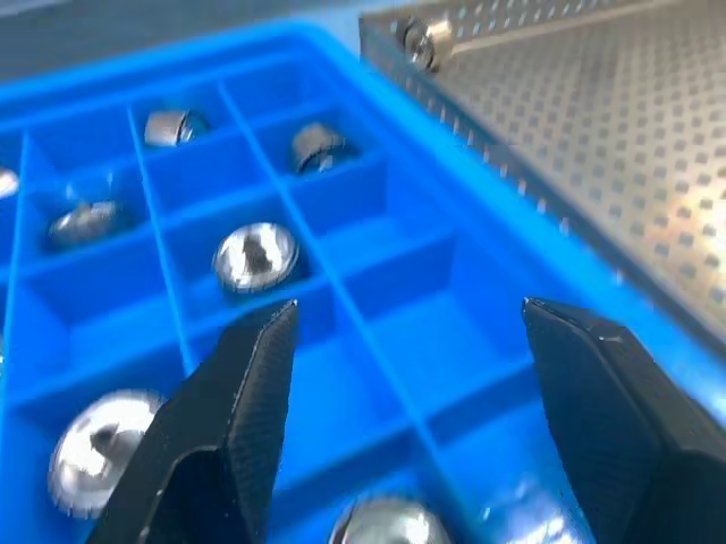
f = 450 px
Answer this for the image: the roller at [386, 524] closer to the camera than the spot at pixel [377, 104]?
yes

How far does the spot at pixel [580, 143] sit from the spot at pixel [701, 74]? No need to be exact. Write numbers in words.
fourteen centimetres

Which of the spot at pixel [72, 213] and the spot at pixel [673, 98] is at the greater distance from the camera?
the spot at pixel [673, 98]

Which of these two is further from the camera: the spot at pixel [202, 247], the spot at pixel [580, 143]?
the spot at pixel [580, 143]

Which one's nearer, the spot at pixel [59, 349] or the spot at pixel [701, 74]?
the spot at pixel [59, 349]

